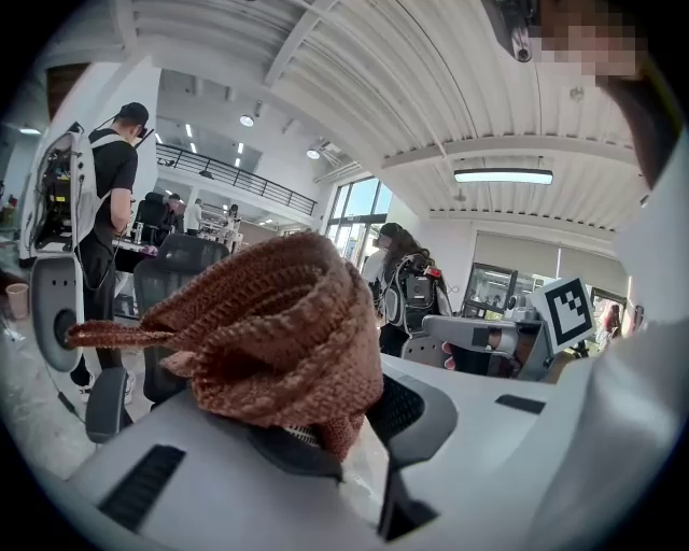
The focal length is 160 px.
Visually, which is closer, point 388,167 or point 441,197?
point 388,167

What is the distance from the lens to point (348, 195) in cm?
582.6

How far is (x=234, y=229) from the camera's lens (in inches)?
129.96

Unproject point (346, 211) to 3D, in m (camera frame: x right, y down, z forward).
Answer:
(0.163, -2.306, 5.800)

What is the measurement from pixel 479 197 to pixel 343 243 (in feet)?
13.649

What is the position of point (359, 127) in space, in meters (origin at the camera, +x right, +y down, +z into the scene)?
(0.221, -1.865, 1.655)

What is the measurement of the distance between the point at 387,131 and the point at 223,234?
3585 millimetres

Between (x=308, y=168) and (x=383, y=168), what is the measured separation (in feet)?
17.144

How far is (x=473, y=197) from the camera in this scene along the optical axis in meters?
2.323

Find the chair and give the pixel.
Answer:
[173,283]

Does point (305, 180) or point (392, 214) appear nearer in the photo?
point (392, 214)

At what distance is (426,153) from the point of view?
1733 mm

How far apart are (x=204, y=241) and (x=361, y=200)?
5472 millimetres

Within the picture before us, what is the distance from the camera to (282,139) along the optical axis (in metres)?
5.009

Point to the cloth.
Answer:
(269, 338)

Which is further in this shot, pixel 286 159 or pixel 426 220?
pixel 286 159

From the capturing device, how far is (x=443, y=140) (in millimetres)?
1526

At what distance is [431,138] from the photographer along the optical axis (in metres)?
1.570

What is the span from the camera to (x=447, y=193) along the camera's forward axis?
2.507 metres
